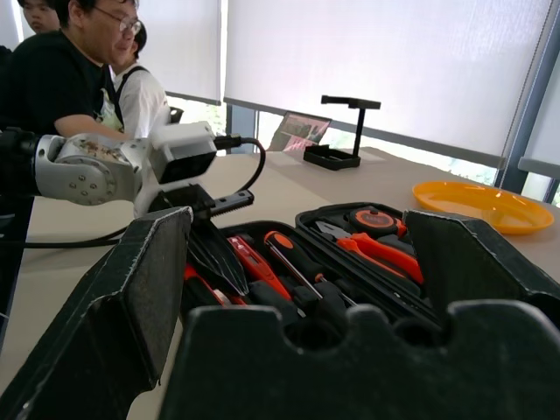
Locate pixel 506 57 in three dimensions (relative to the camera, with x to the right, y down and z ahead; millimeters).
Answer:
(549, -357, 818)

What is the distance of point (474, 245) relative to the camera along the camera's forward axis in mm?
70

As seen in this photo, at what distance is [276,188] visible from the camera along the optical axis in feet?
1.916

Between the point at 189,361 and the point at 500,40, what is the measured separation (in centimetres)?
103.8

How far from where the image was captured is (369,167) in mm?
763

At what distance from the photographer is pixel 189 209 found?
10.6 cm

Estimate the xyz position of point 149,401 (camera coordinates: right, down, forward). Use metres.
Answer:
(-0.074, 0.114, 0.199)

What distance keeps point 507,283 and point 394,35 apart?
1.147 meters

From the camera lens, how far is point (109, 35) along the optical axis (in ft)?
2.959

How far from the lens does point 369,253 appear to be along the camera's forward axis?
350 millimetres

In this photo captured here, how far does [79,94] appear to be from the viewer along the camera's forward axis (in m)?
0.881

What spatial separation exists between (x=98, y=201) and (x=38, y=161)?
5.9 cm

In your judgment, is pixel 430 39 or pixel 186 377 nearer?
pixel 186 377

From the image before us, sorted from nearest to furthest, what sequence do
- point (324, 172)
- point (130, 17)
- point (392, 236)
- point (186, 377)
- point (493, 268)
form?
1. point (186, 377)
2. point (493, 268)
3. point (392, 236)
4. point (324, 172)
5. point (130, 17)

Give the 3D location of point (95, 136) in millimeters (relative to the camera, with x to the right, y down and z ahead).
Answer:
(-170, -67, 324)

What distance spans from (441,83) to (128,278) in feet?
3.488

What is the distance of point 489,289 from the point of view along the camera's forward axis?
66 millimetres

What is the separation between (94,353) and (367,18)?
1.254m

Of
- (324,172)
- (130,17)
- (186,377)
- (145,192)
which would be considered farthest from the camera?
(130,17)

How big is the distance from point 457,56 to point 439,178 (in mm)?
411

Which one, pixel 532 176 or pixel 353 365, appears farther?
pixel 532 176

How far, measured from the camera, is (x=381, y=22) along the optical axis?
1.059 m
